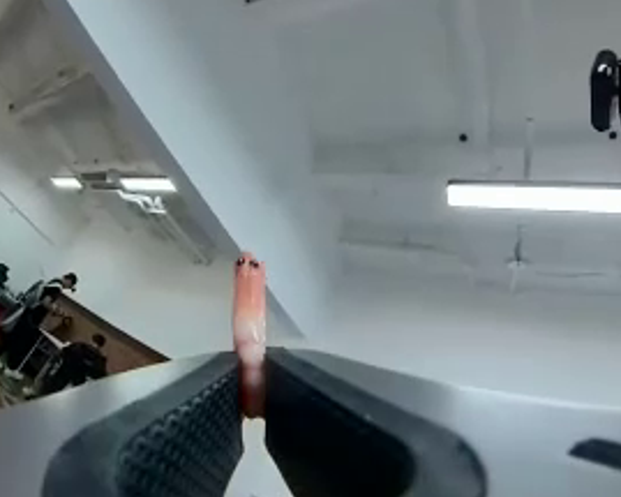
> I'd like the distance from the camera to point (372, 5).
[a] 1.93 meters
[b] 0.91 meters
a
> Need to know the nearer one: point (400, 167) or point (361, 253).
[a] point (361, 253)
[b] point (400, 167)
b
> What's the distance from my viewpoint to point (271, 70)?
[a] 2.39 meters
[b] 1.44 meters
a
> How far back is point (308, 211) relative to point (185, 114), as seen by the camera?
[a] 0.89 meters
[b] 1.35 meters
b
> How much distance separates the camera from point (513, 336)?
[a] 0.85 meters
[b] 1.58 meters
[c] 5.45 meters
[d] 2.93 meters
d
